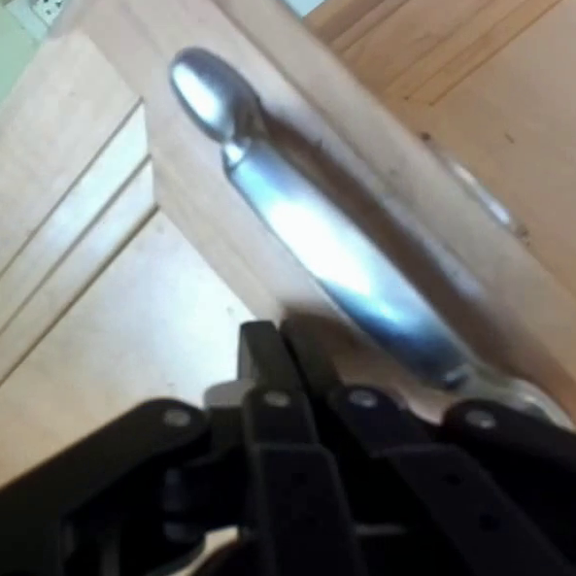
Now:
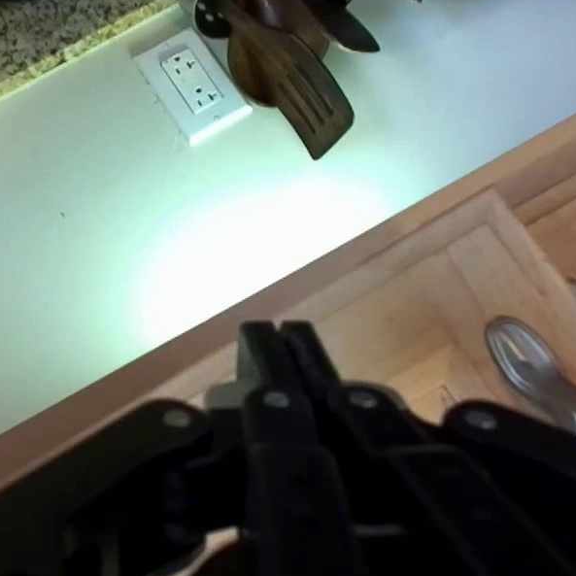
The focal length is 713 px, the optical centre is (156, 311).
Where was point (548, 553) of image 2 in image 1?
on the gripper
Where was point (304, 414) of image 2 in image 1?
on the gripper
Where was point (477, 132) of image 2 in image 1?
hidden
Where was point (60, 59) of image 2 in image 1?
out of view
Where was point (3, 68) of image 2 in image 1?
out of view
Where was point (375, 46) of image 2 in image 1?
out of view
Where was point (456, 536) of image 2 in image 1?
on the gripper
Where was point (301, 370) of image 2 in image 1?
on the gripper
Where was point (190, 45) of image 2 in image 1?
out of view
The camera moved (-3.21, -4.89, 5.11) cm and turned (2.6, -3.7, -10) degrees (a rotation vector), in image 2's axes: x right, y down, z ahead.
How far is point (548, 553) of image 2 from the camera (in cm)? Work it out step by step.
In image 1: it moves with the camera, so can't triangulate
Depth ≈ 8.0 cm
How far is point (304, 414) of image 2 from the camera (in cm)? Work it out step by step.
In image 1: it moves with the camera, so can't triangulate
Depth ≈ 12.3 cm
